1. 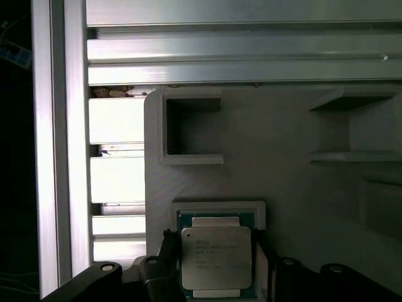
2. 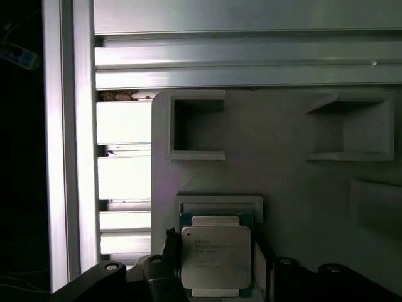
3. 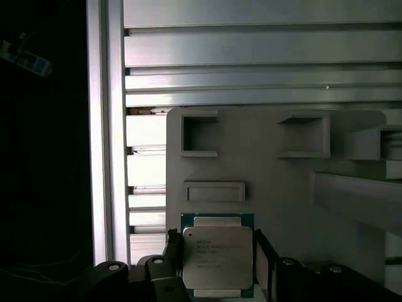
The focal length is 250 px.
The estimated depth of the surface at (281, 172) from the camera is 9.6 inches.
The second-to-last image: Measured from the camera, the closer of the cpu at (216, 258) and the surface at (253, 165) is the cpu at (216, 258).
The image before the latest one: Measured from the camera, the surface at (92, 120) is 7.1 inches away.
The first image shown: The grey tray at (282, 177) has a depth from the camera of 6.4 inches.
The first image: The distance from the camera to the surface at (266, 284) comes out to 4.7 inches.
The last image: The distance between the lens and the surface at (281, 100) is 9.8 inches.
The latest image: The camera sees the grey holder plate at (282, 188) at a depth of 9.6 inches.
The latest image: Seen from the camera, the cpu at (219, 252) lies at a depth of 5.8 inches.
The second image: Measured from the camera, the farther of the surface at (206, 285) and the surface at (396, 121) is the surface at (396, 121).
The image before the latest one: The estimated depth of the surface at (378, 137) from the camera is 5.5 inches.
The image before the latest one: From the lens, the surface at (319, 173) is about 6.8 inches away.
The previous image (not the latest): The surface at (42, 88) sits 38.7 inches from the camera.
